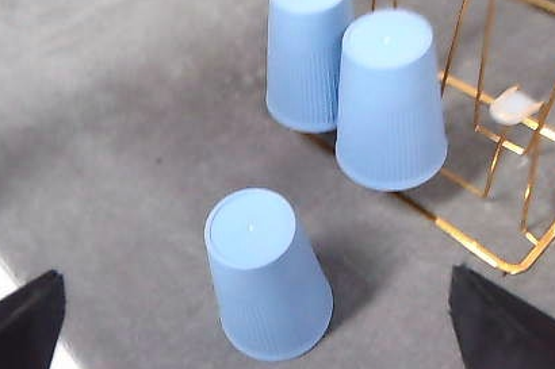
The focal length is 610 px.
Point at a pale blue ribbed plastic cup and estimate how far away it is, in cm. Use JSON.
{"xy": [275, 300], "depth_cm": 36.7}
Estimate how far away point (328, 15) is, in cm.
42.4
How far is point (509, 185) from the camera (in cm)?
47.5
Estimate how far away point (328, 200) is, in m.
0.496
